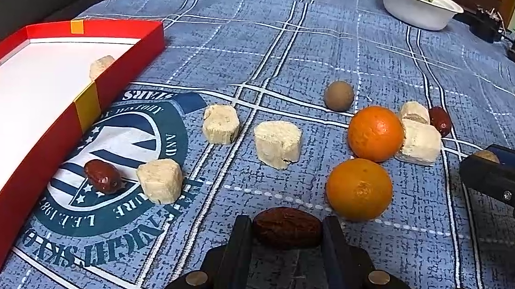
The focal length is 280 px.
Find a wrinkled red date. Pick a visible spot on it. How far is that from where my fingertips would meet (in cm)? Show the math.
Where the fingertips would meet: at (280, 226), depth ≈ 13.1 cm
Wrinkled red date: at (287, 233), depth ≈ 11.4 cm
Forward = object depth - fingertip depth = 11.4 - 13.1 = -1.7 cm
Right of the fingertips ≈ 0.3 cm
Down from the fingertips ≈ -0.2 cm
Straight-line distance = sqrt(forward^2 + right^2 + down^2) = sqrt((-1.7)^2 + 0.3^2 + (-0.2)^2) = 1.7 cm
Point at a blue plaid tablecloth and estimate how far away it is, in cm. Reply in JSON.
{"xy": [370, 58], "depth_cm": 26.4}
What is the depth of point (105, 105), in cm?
18.7
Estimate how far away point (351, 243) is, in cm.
13.3
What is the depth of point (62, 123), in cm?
14.2
